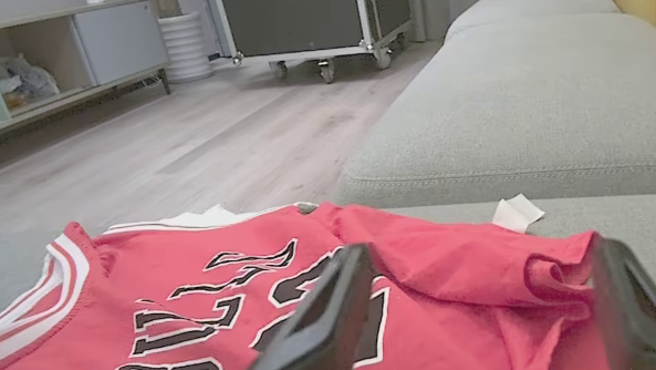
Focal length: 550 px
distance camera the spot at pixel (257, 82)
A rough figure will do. 3.2 m
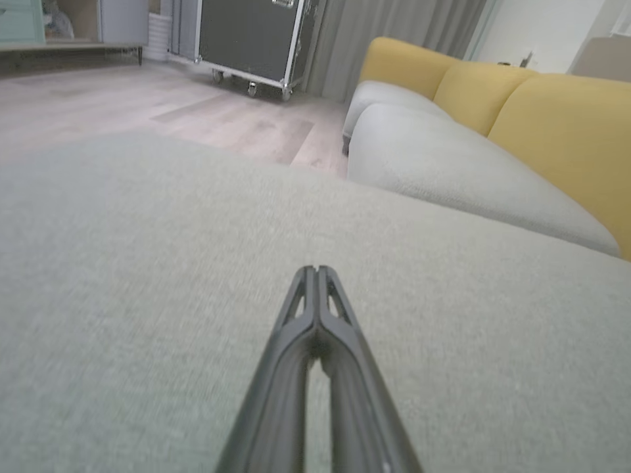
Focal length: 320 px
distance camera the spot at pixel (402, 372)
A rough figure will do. 0.2 m
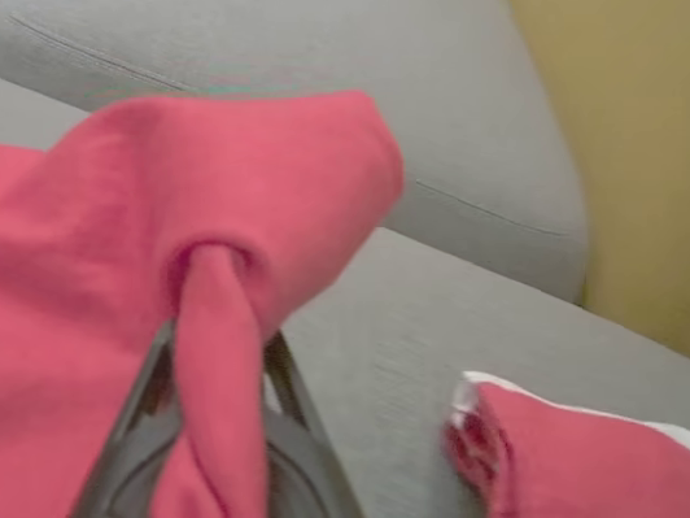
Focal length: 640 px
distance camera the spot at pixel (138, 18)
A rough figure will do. 0.5 m
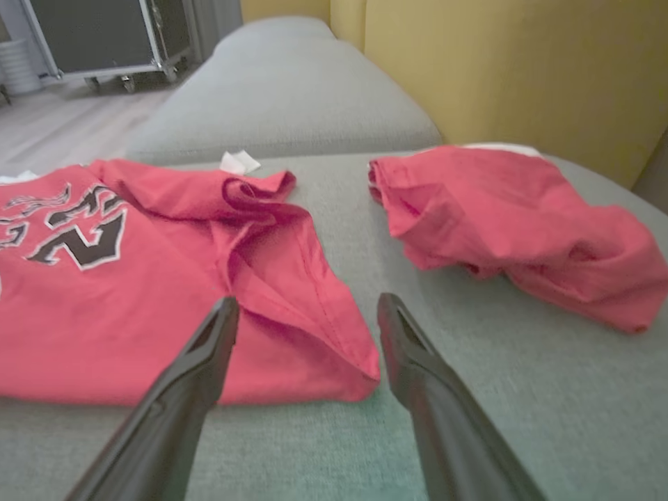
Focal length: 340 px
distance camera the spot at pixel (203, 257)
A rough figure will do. 0.2 m
